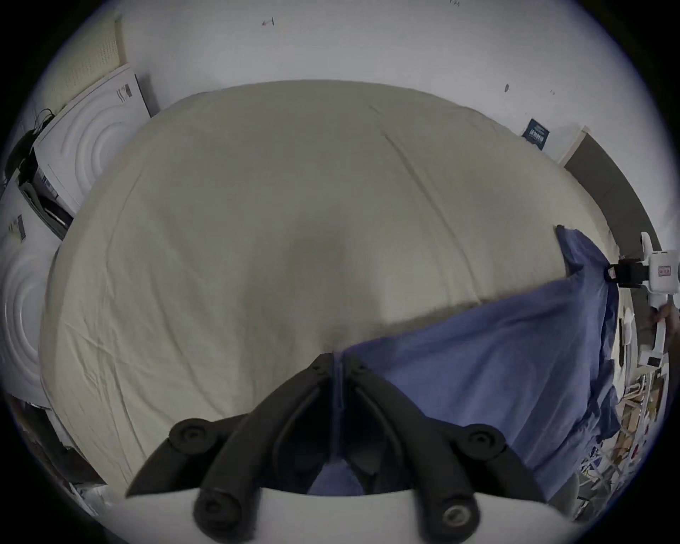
Input: what is distance between the surface at x=259, y=116 and the surface at x=227, y=238
I need it in cm.
Output: 30.2cm
Input: What's the camera's distance to the surface at x=259, y=116 (cm)?
Output: 29.3cm
Input: Is it the case that the surface at x=444, y=213 lies farther from the camera than the surface at x=202, y=261?
Output: yep
Input: Report the depth value at the surface at x=222, y=165. I need it in cm.
Output: 21.9cm
